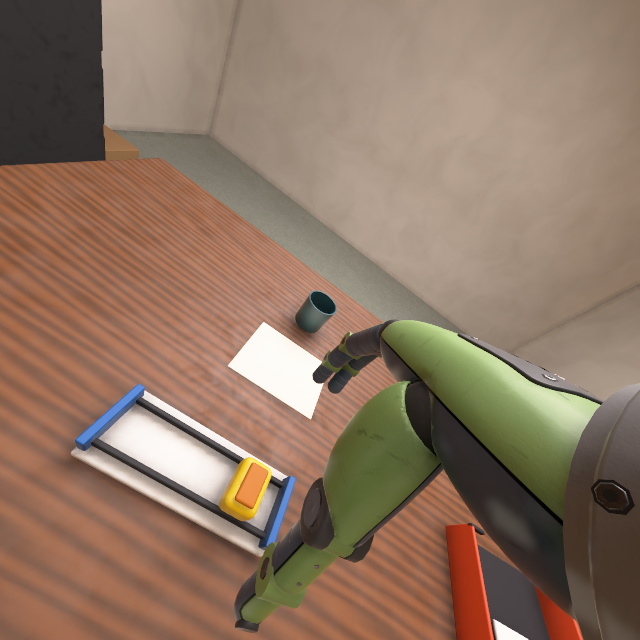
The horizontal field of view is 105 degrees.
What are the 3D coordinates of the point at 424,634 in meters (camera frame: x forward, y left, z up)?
(0.322, -0.138, -0.417)

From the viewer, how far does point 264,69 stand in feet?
7.973

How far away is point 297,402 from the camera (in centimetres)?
43.1

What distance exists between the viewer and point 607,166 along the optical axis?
214.4cm

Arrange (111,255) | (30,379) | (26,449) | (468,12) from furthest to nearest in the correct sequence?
(468,12), (111,255), (30,379), (26,449)

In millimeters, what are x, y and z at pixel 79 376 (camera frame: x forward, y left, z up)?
(297, 293, -69)

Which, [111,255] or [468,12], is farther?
[468,12]

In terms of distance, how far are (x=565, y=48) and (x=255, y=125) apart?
8.989 feet

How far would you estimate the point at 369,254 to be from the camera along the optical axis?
3.178 metres

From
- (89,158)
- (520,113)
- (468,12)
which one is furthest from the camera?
(520,113)

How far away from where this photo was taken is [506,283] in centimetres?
291.0

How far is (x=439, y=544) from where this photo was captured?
41.2 cm

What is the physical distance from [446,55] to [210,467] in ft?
10.519

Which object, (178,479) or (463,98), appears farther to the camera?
(463,98)

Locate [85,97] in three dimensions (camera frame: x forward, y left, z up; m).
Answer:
(1.116, 1.076, 1.020)

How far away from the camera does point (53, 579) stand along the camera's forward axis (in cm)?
20.7

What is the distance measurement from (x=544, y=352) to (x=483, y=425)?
3.985m

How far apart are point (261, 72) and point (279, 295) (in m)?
3.103

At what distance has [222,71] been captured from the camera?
2.534 metres

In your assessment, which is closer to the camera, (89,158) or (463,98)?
(89,158)

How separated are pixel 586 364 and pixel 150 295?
3.732 meters

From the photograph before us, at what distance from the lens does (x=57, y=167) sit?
1.544ft

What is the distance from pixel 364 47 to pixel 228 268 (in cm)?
286.3
